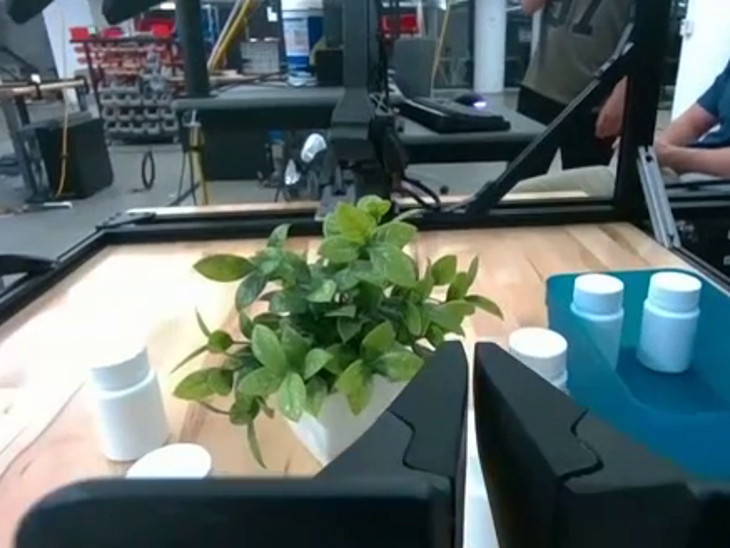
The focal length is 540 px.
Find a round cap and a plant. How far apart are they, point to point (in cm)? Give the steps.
Round cap: pixel (179, 460), depth ≈ 23.3 cm
Plant: pixel (354, 323), depth ≈ 27.7 cm
Offset across the image ≈ 9.0 cm
Depth offset = 27.7 - 23.3 = 4.4 cm
Distance = √(offset across the image² + depth offset²) = √(9.0² + 4.4²) = 10.0 cm
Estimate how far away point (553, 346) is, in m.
0.329
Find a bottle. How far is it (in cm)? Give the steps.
Pixel: (670, 308)
Edge pixels: (662, 371), (677, 273)
Size in the image = √((677 - 662)² + (371 - 273)²) = 99 px
Physical size ≈ 8.0 cm
Distance = focal length × physical size / size in the image = 540 × 8.0 / 99 = 43.6 cm
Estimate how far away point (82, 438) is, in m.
0.380
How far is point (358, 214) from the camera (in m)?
0.258
